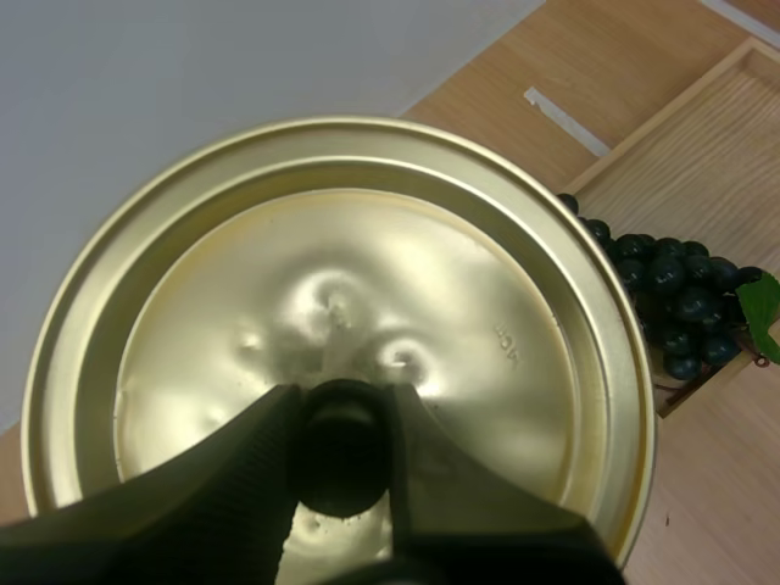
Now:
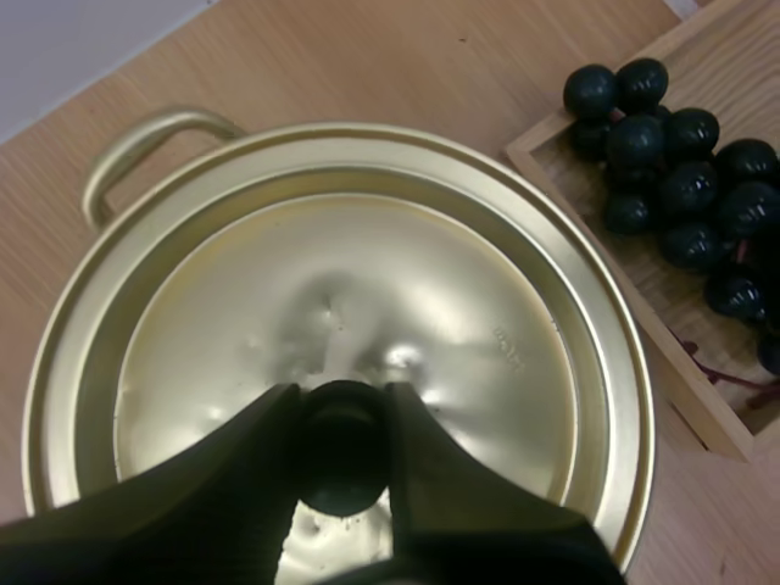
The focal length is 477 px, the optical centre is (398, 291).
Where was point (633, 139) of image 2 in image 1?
hidden
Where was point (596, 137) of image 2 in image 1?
hidden
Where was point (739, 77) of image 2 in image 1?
[638, 191]
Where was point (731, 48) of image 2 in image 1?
[631, 174]
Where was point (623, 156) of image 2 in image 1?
hidden
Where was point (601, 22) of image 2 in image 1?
[548, 167]
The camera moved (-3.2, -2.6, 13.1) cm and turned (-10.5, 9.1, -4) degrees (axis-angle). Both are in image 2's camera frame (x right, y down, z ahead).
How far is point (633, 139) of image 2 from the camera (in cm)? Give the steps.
Match in image 1: hidden, so can't triangulate
Depth ≈ 17.6 cm
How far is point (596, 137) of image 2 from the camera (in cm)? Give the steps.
Match in image 1: hidden, so can't triangulate
Depth ≈ 19.5 cm
